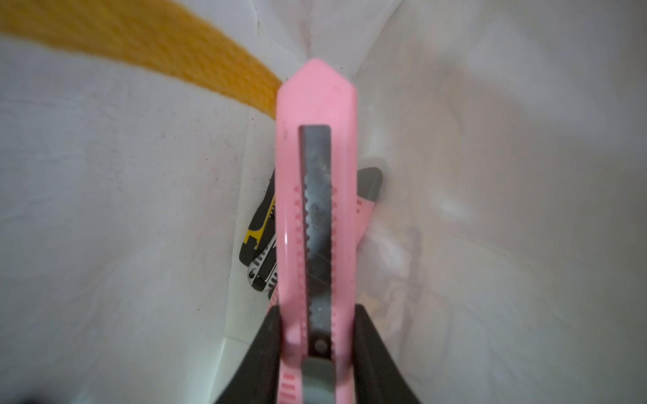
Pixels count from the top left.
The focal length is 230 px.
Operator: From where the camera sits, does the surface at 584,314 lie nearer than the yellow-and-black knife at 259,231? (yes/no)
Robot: yes
